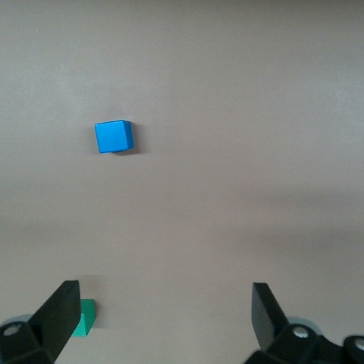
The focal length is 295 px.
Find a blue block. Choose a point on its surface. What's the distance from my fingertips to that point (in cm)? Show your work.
Where the fingertips would meet: pixel (169, 289), depth ≈ 16.4 cm
Blue block: pixel (112, 137), depth ≈ 48.4 cm
Forward = object depth − fingertip depth = 48.4 − 16.4 = 32.0 cm
Right of the fingertips ≈ -11.4 cm
Down from the fingertips ≈ -13.6 cm
Total distance = √(forward² + right² + down²) = √(32.0² + (-11.4)² + (-13.6)²) = 36.6 cm
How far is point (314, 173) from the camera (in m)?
0.53
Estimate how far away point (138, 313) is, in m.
0.59
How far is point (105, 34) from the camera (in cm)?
49.7
